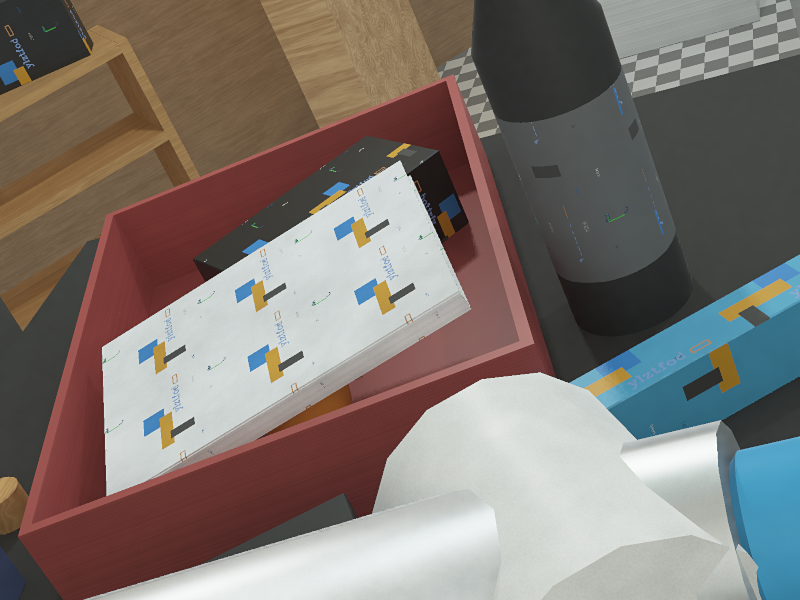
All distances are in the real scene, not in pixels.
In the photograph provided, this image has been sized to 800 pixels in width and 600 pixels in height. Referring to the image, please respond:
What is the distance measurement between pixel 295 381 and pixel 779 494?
1.181 ft

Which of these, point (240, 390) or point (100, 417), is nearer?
point (240, 390)

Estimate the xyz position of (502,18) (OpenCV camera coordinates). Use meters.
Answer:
(0.054, -0.149, 0.709)

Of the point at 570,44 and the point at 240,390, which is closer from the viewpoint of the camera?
the point at 570,44

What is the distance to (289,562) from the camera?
0.42 meters

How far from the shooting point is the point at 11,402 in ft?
3.41

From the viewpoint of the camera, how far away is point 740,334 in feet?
2.24

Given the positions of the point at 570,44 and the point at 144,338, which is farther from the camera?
the point at 144,338

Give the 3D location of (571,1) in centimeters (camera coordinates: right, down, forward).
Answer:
(9.1, -15.8, 70.9)

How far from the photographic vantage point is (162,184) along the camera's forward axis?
3.59 metres

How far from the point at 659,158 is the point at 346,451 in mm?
373

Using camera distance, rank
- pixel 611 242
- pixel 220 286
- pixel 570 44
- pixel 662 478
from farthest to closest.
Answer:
pixel 220 286 → pixel 611 242 → pixel 570 44 → pixel 662 478

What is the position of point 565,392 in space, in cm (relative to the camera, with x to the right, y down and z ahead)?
(6.4, 3.6, 51.4)

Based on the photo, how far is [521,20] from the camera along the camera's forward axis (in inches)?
27.74

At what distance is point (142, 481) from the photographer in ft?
2.48

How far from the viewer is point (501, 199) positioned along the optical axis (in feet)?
3.29

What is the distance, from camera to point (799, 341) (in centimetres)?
69.7

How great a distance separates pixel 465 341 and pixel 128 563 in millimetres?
253

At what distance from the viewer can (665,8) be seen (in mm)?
3320

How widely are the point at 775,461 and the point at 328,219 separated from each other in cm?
45.3

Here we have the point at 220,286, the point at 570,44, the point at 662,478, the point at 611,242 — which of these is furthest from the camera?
the point at 220,286

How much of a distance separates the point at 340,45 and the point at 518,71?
2221 mm

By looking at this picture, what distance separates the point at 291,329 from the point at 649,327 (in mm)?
212
